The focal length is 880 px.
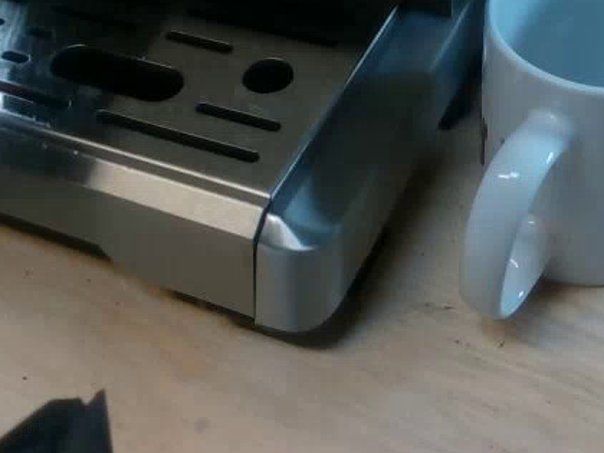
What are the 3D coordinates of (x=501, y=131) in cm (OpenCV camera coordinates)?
(6.6, -3.2, 28.8)

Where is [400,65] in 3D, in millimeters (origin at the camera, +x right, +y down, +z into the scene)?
(37, -60, 330)

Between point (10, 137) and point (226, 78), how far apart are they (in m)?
0.08

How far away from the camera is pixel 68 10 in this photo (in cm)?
37.0

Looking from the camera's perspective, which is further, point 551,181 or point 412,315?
point 412,315

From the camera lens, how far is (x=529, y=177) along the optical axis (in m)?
0.25

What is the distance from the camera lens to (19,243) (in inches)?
14.43

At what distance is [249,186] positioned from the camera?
294mm

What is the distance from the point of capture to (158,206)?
0.30m

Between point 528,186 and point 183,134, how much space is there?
125 mm

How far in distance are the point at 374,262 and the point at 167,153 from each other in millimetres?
90

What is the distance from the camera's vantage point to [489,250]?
26.1cm

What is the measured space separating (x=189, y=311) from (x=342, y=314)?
59 mm

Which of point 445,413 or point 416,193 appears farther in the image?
point 416,193

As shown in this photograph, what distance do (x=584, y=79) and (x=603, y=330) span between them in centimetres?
9.8

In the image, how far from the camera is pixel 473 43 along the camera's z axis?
1.196 feet

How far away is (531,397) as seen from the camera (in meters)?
0.29

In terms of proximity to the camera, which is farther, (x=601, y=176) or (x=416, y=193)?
(x=416, y=193)

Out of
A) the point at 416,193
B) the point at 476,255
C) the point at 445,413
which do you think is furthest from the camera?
the point at 416,193

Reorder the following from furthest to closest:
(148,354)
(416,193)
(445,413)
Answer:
(416,193) → (148,354) → (445,413)

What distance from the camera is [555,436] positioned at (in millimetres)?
284

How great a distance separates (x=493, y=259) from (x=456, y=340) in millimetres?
60

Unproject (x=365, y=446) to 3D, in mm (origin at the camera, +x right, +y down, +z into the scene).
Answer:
(21, 73, 290)
